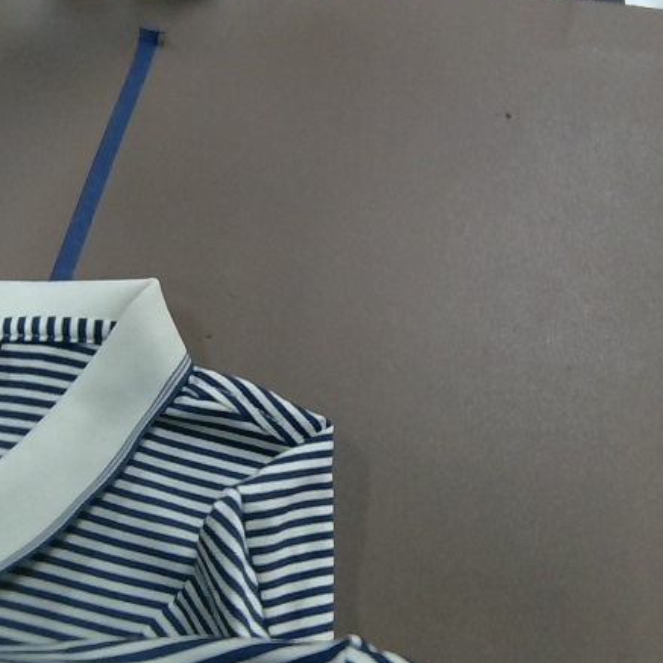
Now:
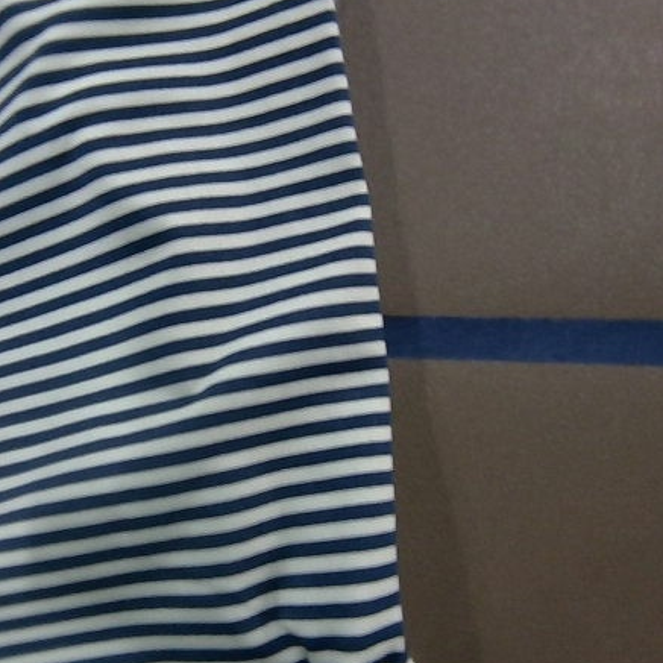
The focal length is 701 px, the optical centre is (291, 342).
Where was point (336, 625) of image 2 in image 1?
out of view
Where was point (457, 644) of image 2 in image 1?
out of view
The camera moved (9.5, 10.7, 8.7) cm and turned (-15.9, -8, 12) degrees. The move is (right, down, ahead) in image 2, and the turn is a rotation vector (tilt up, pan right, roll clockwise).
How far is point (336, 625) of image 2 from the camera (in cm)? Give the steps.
Match in image 1: out of view, so can't triangulate
Estimated depth ≈ 14.8 cm
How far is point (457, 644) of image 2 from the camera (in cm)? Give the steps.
Match in image 1: out of view, so can't triangulate
Estimated depth ≈ 15.5 cm
